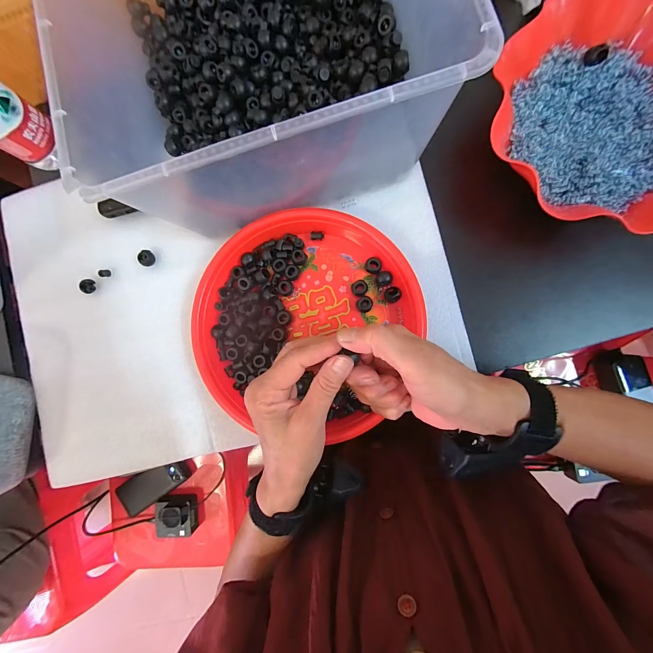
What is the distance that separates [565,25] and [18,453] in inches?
29.20

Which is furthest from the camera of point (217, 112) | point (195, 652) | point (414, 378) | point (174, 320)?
point (174, 320)

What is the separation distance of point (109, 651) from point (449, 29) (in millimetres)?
2027

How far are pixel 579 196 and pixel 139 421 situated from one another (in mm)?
533

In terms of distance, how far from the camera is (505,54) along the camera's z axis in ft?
0.869

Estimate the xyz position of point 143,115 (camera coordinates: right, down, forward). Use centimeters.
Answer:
(-19.0, -21.9, 30.2)

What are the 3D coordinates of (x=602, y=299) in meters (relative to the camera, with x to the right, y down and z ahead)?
(0.301, -0.029, 0.316)

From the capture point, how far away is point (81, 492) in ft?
2.333

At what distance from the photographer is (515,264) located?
0.340 meters

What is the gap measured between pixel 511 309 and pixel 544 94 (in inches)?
8.68

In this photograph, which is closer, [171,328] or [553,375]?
[171,328]

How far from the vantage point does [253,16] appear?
0.983 ft

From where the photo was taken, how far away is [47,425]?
14.05 inches

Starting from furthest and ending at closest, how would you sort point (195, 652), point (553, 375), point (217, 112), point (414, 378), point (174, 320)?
point (553, 375)
point (174, 320)
point (217, 112)
point (195, 652)
point (414, 378)

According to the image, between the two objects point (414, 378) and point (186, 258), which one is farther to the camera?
point (186, 258)

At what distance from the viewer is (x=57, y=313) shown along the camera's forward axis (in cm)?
36.2

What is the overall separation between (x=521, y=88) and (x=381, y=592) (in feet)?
1.538

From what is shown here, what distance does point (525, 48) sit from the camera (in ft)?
0.907

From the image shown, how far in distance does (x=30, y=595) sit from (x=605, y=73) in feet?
3.943

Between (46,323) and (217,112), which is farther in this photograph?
(46,323)

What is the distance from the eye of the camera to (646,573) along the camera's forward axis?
0.178 metres

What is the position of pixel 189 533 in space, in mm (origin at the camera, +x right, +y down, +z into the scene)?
(-274, 414, 580)

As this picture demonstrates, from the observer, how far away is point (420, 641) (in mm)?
187
